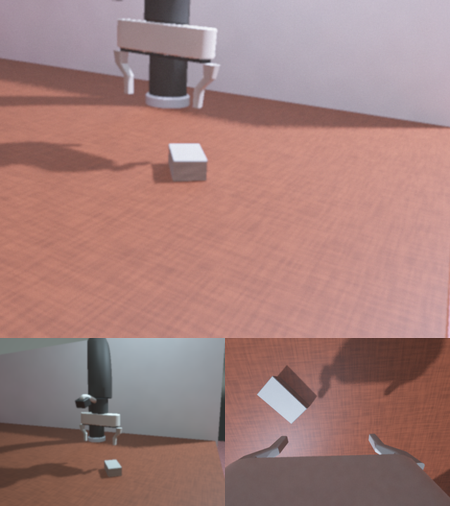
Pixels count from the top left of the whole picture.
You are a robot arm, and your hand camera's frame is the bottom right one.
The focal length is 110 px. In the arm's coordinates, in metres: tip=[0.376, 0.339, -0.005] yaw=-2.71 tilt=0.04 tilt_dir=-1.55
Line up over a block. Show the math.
Block: at (283, 398)
Where the gripper would land: (330, 420)
Error right in the picture ~ -0.069 m
Error up in the picture ~ 0.046 m
Picture right, in the arm's axes = (cos(yaw), sin(yaw)) = (cos(-2.71), sin(-2.71)) = (-0.908, -0.418)
Picture up, in the arm's axes = (-sin(yaw), cos(yaw)) = (0.418, -0.908)
Move = error right * picture right + error up * picture up = -0.069 * (-0.908, -0.418) + 0.046 * (0.418, -0.908) = (0.082, -0.013) m
New position = tip + move = (0.376, 0.339) + (0.082, -0.013) = (0.458, 0.326) m
Length of the move = sqrt(0.082**2 + (-0.013)**2) = 0.083 m
Already lined up (within 0.02 m)? 0.083 >= 0.02, so no
